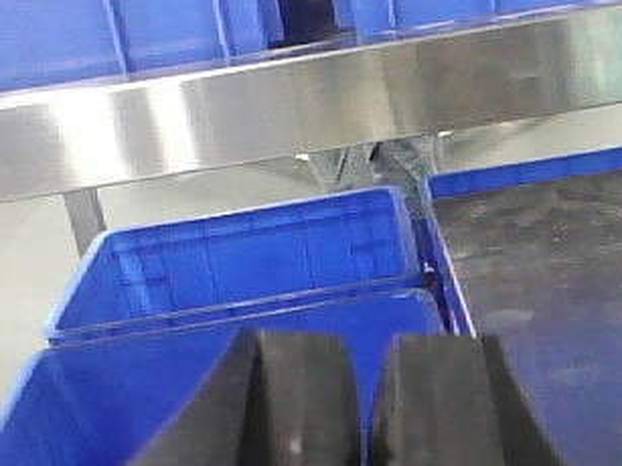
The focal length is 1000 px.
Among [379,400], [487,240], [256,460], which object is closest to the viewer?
[256,460]

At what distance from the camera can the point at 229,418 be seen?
99 mm

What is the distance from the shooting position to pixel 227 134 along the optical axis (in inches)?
23.75

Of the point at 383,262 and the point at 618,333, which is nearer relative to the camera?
the point at 618,333

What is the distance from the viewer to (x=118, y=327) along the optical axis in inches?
42.99

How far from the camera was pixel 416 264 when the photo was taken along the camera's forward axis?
118.5 centimetres

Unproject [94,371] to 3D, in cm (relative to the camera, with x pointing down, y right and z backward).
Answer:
(14.6, -22.8, -107.4)

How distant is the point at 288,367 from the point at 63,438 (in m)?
0.970

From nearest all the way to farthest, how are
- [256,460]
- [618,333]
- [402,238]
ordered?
[256,460], [618,333], [402,238]

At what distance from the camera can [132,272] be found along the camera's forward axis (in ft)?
4.495

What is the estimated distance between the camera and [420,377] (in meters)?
0.107

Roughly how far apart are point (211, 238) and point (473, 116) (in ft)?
2.637

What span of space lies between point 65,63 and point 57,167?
0.224ft

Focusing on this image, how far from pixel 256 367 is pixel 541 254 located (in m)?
0.436

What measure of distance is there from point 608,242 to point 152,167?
270mm

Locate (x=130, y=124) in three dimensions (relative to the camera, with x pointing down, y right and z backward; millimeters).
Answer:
(-65, -108, -599)

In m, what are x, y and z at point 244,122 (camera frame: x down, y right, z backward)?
(-0.067, -0.040, -0.600)

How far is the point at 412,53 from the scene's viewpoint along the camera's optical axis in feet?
1.923

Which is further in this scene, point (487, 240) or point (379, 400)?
point (487, 240)

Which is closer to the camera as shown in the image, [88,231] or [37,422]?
[37,422]

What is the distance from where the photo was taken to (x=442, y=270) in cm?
59.3

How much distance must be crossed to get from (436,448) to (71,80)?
1.866 feet

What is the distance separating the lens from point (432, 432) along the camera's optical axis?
0.098 meters
